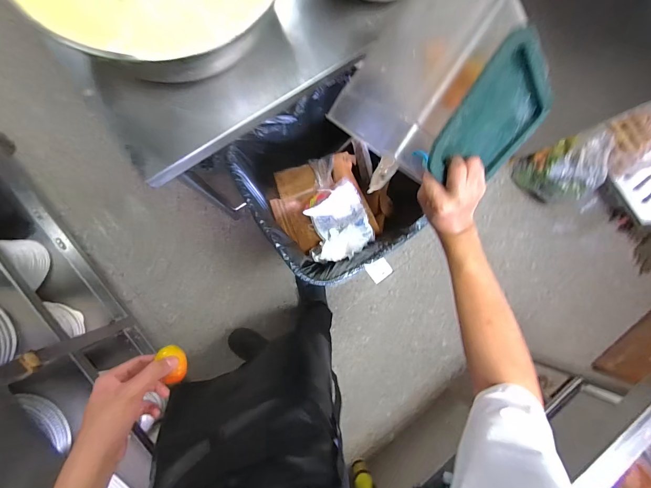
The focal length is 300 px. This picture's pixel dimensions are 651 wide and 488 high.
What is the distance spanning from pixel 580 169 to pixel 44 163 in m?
2.214

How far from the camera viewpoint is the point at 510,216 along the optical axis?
5.026 feet

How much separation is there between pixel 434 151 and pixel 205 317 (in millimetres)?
1244

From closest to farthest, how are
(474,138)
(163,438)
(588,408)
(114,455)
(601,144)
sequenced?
(114,455), (474,138), (163,438), (588,408), (601,144)

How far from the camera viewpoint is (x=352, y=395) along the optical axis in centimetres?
138.2

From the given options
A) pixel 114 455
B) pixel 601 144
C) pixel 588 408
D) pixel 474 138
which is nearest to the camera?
pixel 114 455

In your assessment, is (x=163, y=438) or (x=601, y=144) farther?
(x=601, y=144)

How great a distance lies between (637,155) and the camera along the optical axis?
1370 mm

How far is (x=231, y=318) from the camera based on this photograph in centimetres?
134.2

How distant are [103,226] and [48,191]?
23.1 centimetres

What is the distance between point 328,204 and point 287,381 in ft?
1.301

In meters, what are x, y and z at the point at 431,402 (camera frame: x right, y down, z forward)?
(0.485, 0.723, 1.390)

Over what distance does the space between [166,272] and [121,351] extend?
0.349 m

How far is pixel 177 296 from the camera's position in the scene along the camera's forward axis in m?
1.322

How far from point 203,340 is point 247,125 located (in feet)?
3.461

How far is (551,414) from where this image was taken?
1031 millimetres

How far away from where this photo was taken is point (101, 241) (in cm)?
129.4

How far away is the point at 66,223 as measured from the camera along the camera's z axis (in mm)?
1294

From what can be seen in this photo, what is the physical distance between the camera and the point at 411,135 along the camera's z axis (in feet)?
1.314

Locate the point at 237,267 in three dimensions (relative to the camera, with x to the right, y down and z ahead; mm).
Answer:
(-391, 104, 1355)

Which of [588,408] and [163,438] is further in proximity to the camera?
[588,408]

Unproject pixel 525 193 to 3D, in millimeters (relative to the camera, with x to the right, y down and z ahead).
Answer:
(1006, -255, 1534)

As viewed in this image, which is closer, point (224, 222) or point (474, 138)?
point (474, 138)
